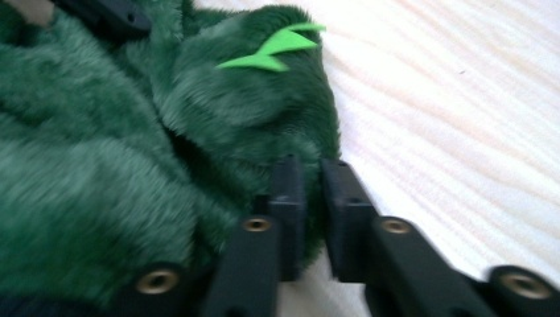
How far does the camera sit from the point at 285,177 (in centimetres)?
8.1

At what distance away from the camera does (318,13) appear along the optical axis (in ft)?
0.491

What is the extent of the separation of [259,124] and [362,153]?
5.2 centimetres

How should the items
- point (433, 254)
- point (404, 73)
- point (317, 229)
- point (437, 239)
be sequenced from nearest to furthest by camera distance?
point (433, 254) < point (317, 229) < point (437, 239) < point (404, 73)

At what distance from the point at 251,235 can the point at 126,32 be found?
3.33 inches

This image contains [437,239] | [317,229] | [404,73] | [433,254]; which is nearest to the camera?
[433,254]

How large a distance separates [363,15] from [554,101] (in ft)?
0.325

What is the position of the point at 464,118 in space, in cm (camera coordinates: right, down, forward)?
(8.4, -1.8, 13.0)

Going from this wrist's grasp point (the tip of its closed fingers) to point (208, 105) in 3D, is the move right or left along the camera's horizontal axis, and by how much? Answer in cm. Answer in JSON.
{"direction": "left", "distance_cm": 3.2}

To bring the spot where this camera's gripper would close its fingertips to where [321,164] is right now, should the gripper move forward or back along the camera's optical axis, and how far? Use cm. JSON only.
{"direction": "back", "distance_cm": 1.8}

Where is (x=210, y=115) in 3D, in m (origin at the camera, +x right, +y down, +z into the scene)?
(-0.022, -0.014, 0.092)

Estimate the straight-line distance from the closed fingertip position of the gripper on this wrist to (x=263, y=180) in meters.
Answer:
0.025

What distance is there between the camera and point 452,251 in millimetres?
109

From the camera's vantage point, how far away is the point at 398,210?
114mm

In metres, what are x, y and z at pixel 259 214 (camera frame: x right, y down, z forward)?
(-0.005, 0.015, 0.076)

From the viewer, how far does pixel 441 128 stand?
0.420 ft

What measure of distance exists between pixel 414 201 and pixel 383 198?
0.012 m

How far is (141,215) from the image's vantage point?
0.249 ft

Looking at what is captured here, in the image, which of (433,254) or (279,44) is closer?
(433,254)

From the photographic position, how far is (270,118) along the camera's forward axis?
0.302 ft

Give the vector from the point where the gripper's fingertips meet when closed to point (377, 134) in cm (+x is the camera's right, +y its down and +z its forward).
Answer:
(3.4, -1.7, 1.4)

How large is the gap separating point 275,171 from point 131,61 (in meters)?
0.066

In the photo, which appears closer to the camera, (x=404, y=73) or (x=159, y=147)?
(x=159, y=147)

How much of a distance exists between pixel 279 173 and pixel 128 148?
0.044m

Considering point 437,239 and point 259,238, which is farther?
point 437,239

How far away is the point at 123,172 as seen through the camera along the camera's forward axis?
0.255 ft

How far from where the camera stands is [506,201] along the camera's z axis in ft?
0.383
